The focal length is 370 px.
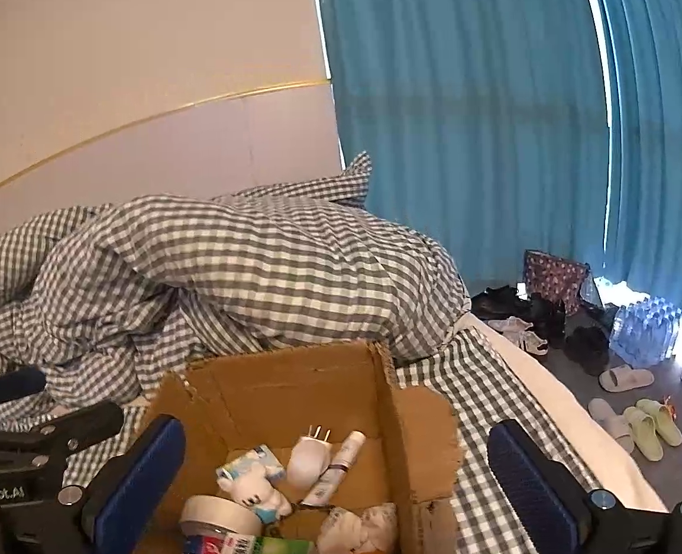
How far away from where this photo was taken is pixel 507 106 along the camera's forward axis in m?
1.467

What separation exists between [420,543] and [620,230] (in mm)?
2261

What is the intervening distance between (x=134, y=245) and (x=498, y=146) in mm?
1600

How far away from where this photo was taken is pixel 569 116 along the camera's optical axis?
150.9 centimetres

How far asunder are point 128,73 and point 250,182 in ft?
2.313

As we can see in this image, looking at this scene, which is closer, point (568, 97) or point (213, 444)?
point (213, 444)

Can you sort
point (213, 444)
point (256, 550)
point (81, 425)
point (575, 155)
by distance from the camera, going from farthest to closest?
point (575, 155) → point (213, 444) → point (256, 550) → point (81, 425)

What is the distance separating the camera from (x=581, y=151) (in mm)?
1592

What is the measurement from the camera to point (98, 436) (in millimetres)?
131

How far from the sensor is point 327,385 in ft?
1.315

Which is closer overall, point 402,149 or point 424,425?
point 424,425

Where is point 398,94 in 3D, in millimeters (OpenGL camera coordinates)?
(235, 762, -1372)

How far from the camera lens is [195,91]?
118.7 cm

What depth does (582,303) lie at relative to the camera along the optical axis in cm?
164.6

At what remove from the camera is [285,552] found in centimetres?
22.9

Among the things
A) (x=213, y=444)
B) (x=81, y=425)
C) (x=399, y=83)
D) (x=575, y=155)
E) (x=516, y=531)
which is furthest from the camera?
(x=575, y=155)

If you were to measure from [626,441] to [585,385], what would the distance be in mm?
347

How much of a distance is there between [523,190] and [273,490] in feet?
5.845

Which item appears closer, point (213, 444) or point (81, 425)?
point (81, 425)

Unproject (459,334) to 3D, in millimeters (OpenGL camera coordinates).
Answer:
(187, -88, -552)

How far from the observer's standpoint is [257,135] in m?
1.297

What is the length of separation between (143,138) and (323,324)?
4.137 feet

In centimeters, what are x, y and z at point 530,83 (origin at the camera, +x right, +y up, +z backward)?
(91.4, 97.1, -143.0)
